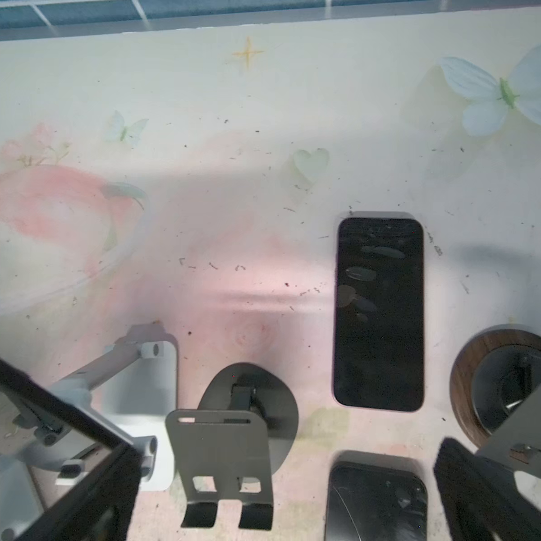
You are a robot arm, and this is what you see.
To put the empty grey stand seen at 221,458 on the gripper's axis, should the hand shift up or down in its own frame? For pointing at the empty grey stand seen at 221,458, the required vertical shift in the gripper's own frame is down.
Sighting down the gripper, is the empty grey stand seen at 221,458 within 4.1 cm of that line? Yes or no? No.
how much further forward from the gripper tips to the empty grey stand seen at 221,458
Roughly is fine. The empty grey stand seen at 221,458 is 6 cm ahead.
